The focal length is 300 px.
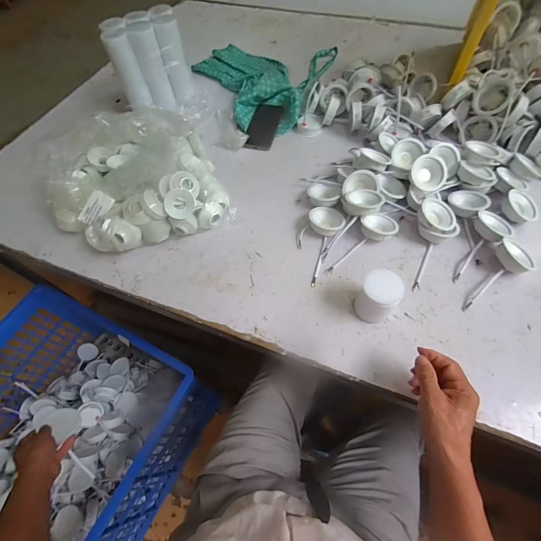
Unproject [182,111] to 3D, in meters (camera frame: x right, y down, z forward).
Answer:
(-0.232, -0.417, 0.779)

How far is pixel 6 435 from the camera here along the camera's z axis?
102.8cm

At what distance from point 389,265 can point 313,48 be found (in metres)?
0.809

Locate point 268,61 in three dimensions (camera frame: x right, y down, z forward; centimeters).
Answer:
(-0.6, -65.2, 92.3)

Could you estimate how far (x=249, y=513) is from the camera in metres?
0.332

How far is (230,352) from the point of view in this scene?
3.701 ft

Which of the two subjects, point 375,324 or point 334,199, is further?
point 334,199

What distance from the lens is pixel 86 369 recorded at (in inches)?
43.21

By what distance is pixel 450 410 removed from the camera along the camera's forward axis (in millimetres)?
345

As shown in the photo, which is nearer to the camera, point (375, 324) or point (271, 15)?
point (375, 324)

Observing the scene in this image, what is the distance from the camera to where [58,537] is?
0.767 metres

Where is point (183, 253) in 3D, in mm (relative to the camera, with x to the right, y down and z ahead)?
(-178, -34, 605)

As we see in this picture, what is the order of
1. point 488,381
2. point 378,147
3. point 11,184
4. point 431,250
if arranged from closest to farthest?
point 488,381 → point 431,250 → point 378,147 → point 11,184

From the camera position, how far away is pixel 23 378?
1.040 meters

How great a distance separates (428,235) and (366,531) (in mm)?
515

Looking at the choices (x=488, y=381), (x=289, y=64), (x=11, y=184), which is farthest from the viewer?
(x=289, y=64)

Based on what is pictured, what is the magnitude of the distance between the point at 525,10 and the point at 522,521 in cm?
152.2

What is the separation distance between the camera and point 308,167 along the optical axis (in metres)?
0.707

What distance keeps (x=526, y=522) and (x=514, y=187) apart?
1.119 metres

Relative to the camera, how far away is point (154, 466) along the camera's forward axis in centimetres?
85.2

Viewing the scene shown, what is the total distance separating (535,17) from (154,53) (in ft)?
3.054

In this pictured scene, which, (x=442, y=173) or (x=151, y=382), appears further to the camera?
(x=151, y=382)

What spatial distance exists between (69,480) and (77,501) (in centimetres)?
5.7
